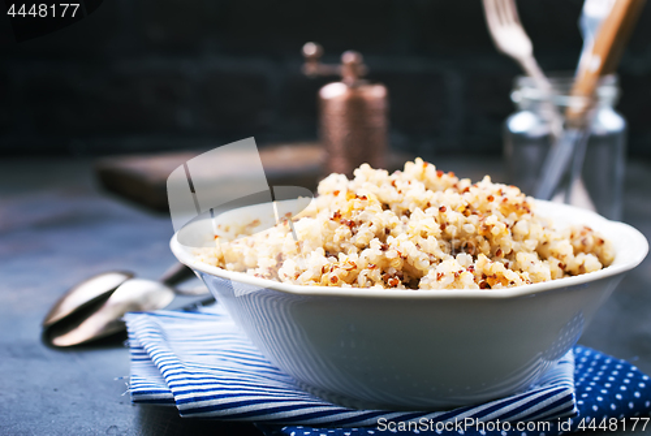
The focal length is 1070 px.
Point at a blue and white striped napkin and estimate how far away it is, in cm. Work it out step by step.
Position in the image: (271, 395)
Opposite edges: (134, 359), (572, 414)
Span in the image = √((572 - 134)² + (414 - 359)²) = 441 px
Real span ≈ 18.0 cm
Distance from the camera = focal length · real span / span in the image = 1070 · 18.0 / 441 = 43.7 cm
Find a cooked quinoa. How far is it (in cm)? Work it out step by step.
Position in the image: (413, 237)
Opposite edges: (202, 253), (608, 241)
Span in the image = √((608 - 202)² + (253 - 241)²) = 406 px
Real span ≈ 16.2 cm
Distance from the camera = focal length · real span / span in the image = 1070 · 16.2 / 406 = 42.7 cm
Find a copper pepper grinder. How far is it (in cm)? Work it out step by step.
Position in the image: (349, 113)
Opposite edges: (318, 44), (362, 163)
Span in the image = √((362 - 318)² + (163 - 44)²) = 127 px
Real span ≈ 10.0 cm
Distance from the camera = focal length · real span / span in the image = 1070 · 10.0 / 127 = 84.3 cm
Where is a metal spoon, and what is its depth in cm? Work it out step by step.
Position in the image: (115, 306)
Opposite edges: (48, 332), (193, 273)
Span in the image = √((193 - 48)² + (332 - 273)²) = 157 px
Real span ≈ 7.8 cm
Distance from the camera = focal length · real span / span in the image = 1070 · 7.8 / 157 = 53.2 cm
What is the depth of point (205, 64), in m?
1.16
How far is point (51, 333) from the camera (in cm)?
53.5
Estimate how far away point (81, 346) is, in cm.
52.2
